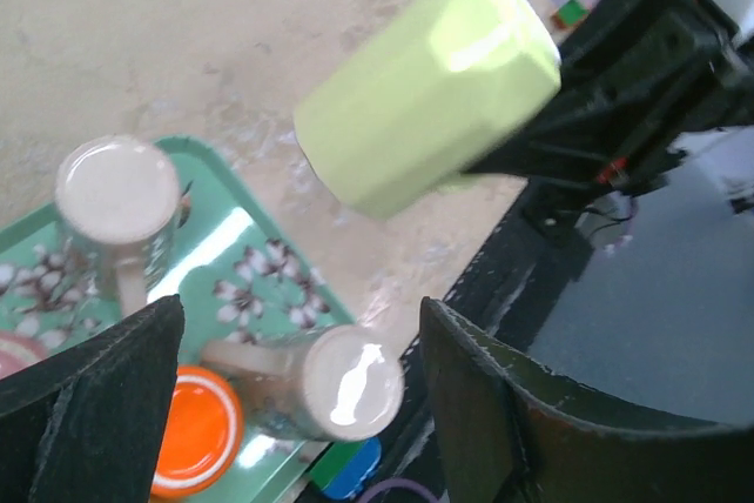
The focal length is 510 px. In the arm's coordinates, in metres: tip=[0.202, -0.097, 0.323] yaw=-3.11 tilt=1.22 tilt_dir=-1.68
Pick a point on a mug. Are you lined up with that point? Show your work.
Mug: pixel (317, 379)
Going straight down, the gripper lands at: (198, 366)
Gap right in the image ≈ 0.069 m
Gap up in the image ≈ -0.009 m
Image right, in the arm's axes = (cos(yaw), sin(yaw)) = (cos(-3.11), sin(-3.11)) = (-1.000, -0.032)
Image up, in the arm's axes = (-sin(yaw), cos(yaw)) = (0.032, -1.000)
Move = gap right × image right + gap up × image up = 0.069 × (-1.000, -0.032) + (-0.009) × (0.032, -1.000) = (-0.069, 0.007) m
New position = tip + move = (0.202, -0.097) + (-0.069, 0.007) = (0.133, -0.090) m
Length of the move = √((-0.069)² + 0.007²) = 0.069 m
Lined up (within 0.02 m)? 0.069 ≥ 0.02, so no
